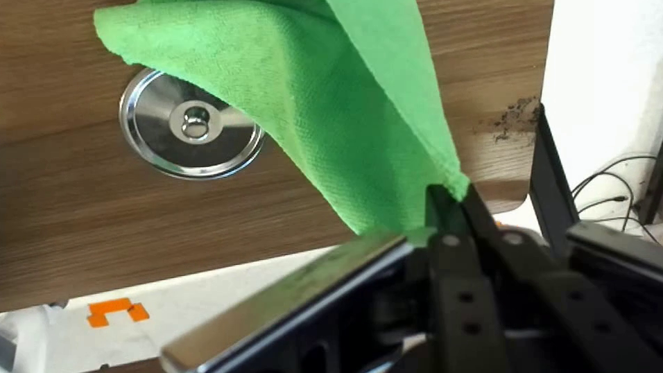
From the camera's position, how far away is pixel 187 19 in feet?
0.916

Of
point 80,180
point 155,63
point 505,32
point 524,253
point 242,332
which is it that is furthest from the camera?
point 80,180

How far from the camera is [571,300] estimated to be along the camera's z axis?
99 mm

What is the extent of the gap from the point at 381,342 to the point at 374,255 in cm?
2.1

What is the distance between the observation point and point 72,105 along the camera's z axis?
34.8 centimetres

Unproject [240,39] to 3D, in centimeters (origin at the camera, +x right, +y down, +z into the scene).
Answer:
(-4.8, -7.8, 27.1)

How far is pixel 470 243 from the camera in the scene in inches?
4.97

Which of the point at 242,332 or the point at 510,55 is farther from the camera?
the point at 510,55

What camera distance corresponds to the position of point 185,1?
286 mm

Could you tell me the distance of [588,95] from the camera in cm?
117.2

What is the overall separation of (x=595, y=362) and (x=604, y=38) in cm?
121.0

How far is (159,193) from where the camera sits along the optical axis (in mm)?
397

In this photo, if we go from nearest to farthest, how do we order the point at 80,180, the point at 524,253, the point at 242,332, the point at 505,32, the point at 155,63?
the point at 242,332
the point at 524,253
the point at 155,63
the point at 505,32
the point at 80,180

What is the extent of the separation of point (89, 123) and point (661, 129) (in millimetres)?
1352

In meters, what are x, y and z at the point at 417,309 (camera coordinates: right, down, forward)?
(0.021, 0.029, 0.121)

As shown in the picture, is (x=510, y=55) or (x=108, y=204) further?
(x=108, y=204)

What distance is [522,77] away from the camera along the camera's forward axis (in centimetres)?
36.9

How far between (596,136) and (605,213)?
10.88 inches

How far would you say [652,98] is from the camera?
3.901 feet

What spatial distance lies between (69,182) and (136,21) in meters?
0.152

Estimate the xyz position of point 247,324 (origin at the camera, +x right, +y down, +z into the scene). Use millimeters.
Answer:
(-15, 25, 97)

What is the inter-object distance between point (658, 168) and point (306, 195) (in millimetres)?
1247

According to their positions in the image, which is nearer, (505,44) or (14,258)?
(505,44)
